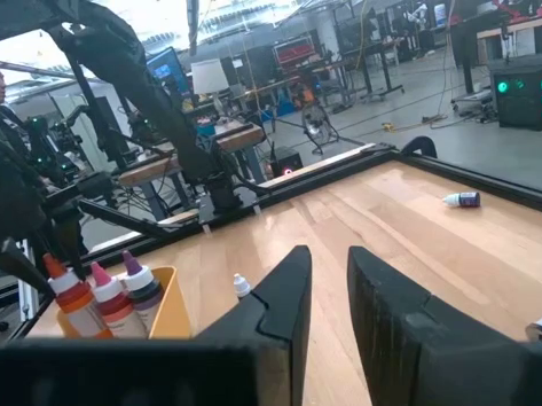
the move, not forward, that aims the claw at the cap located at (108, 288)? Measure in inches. Left by 8.0 inches and down by 6.1 inches
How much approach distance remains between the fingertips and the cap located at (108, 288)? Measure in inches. 8.8 inches
